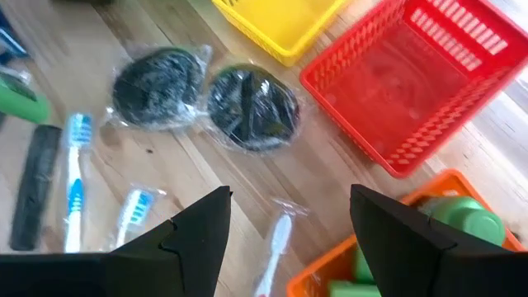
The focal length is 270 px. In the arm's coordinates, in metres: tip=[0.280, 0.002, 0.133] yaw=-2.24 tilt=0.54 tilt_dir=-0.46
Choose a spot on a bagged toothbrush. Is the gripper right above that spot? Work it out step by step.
Bagged toothbrush: pixel (281, 228)
Spot straight below the gripper: (300, 194)
Error right in the image ≈ -0.017 m
Error up in the image ≈ -0.029 m
Image right, in the arm's axes = (cos(yaw), sin(yaw)) = (cos(-2.24), sin(-2.24)) = (-0.620, -0.784)
Image up, in the arm's axes = (-sin(yaw), cos(yaw)) = (0.784, -0.620)
Move = error right * image right + error up * image up = -0.017 * (-0.620, -0.784) + (-0.029) * (0.784, -0.620) = (-0.012, 0.031) m
Target = tip + move = (0.280, 0.002) + (-0.012, 0.031) = (0.268, 0.033) m
Distance to move = sqrt((-0.012)^2 + 0.031^2) = 0.033 m
Lined up (within 0.02 m)? 0.033 >= 0.02, so no
